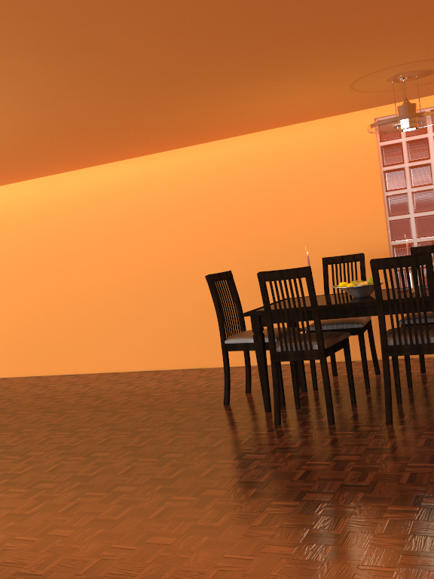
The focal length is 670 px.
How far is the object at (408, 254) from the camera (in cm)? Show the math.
Edges: (406, 237), (411, 288)
Physical size ≈ 27.7 cm
Apparent size = √((411 - 406)² + (288 - 237)²) = 51 px
Depth = focal length × physical size / apparent size = 670 × 27.7 / 51 = 363.9 cm
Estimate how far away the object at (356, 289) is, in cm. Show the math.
Edges: (333, 288), (373, 282)
Physical size ≈ 23.0 cm
Apparent size = √((373 - 333)² + (288 - 282)²) = 40 px
Depth = focal length × physical size / apparent size = 670 × 23.0 / 40 = 385.2 cm
